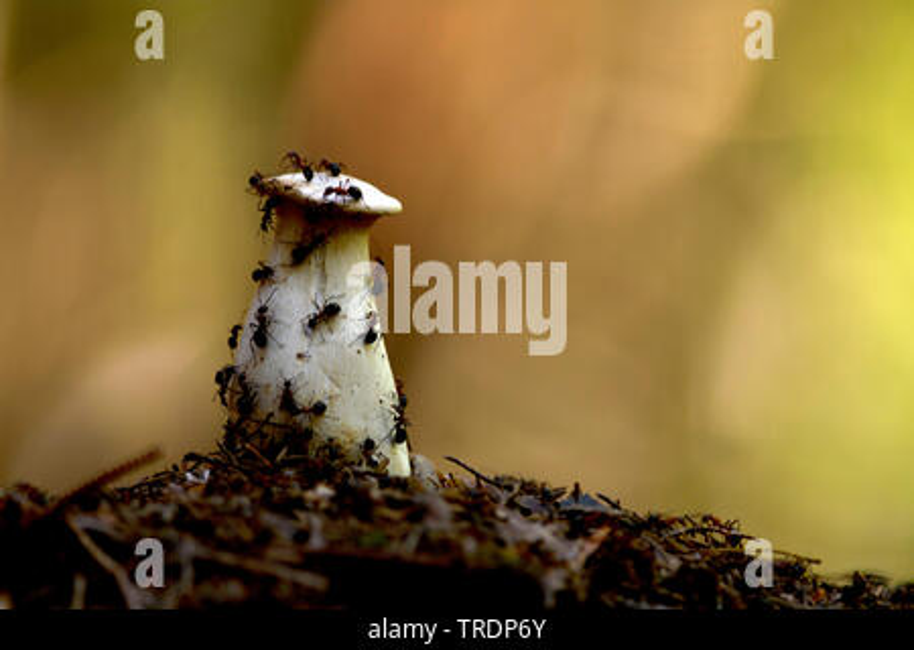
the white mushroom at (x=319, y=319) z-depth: 24 cm
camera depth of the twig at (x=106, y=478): 19 cm
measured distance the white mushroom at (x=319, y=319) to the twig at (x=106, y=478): 6 cm
